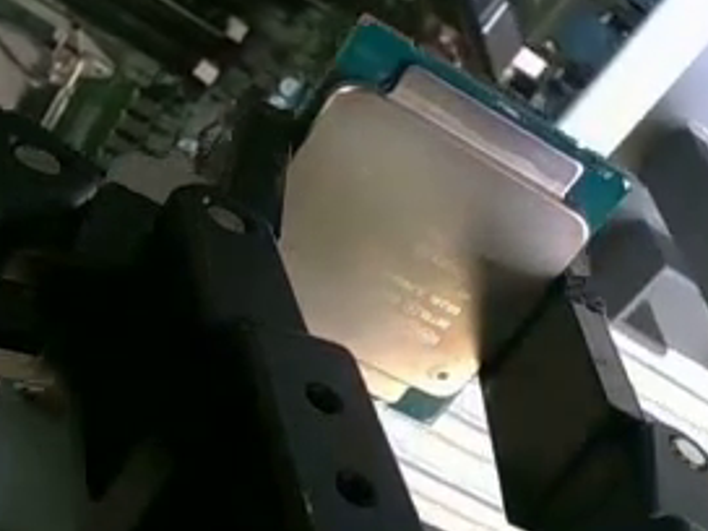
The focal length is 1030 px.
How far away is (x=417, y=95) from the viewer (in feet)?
0.429

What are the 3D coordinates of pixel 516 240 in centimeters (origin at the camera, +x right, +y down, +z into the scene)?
(2.2, -0.3, 13.7)

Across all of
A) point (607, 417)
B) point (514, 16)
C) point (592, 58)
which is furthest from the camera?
point (514, 16)

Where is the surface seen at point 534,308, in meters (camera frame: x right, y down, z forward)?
(0.025, 0.006, 0.141)

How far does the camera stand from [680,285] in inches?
18.88

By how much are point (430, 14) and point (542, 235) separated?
26.9 centimetres

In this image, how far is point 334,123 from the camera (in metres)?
0.131

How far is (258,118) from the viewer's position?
0.463ft

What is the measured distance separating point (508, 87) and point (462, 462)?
0.294 meters

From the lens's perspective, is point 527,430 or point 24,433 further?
point 24,433

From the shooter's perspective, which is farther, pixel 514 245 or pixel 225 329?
pixel 514 245

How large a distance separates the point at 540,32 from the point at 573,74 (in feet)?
0.062

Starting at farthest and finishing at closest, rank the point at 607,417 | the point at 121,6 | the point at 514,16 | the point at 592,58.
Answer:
the point at 121,6 → the point at 514,16 → the point at 592,58 → the point at 607,417

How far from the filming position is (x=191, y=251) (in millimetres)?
105

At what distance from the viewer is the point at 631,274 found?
44.7 cm

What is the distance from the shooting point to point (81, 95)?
16.29 inches

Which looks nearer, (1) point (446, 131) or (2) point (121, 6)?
(1) point (446, 131)

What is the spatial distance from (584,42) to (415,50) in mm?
159

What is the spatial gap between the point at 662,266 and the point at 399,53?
12.87 inches

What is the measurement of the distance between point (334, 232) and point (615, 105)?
0.461ft

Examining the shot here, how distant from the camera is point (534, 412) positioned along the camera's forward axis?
0.444 ft

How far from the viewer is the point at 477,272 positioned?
0.139 m

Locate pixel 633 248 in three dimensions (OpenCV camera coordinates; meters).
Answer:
(0.124, -0.008, 0.454)
